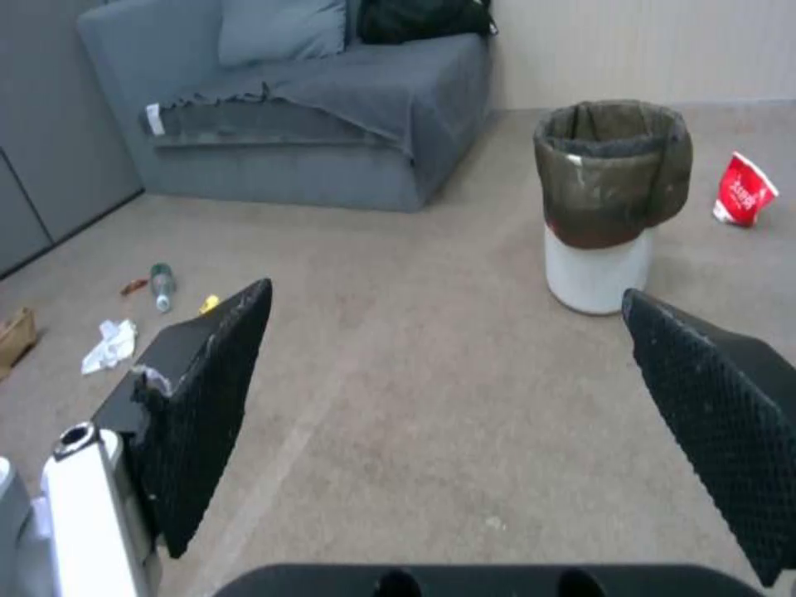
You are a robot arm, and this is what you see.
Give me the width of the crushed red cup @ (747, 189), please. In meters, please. 0.114m
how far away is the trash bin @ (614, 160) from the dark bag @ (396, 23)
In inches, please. 42.5in
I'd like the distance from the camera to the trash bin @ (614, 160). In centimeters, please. 64.5cm
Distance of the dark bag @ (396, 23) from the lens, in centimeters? 147.5cm
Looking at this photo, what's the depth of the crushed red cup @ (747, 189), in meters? 0.901m
